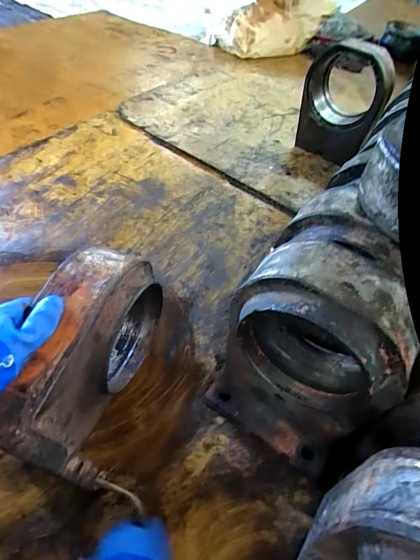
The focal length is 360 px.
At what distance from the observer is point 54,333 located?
16.54 inches

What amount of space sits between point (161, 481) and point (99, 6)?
2402 millimetres

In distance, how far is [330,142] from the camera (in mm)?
1111

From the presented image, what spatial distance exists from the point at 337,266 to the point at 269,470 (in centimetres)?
34.0

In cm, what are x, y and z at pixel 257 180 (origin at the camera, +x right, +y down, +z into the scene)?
(13.6, -28.4, 102.6)

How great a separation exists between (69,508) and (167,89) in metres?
1.352

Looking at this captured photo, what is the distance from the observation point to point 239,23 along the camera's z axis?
1.555m

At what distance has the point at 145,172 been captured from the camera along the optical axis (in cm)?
104.2

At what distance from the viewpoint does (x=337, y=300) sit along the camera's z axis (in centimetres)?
37.8

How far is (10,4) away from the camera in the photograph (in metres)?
1.964

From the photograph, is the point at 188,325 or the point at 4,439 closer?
the point at 4,439

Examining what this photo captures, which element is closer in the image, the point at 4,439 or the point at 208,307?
the point at 4,439

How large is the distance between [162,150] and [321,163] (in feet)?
1.621

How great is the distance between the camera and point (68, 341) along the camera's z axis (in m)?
0.416

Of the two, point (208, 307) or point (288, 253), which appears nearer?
point (288, 253)

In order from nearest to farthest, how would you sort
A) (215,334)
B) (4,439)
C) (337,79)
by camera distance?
(4,439) < (215,334) < (337,79)

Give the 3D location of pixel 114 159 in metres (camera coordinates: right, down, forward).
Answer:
(-0.283, -0.358, 1.061)

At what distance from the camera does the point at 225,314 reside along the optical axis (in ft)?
2.372

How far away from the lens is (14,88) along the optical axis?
133.1 cm

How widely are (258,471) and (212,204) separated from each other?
64.7cm

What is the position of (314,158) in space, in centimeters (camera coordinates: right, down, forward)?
(33.3, -39.0, 114.7)

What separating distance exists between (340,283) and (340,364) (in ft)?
0.636

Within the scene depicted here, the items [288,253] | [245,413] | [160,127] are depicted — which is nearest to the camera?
[288,253]
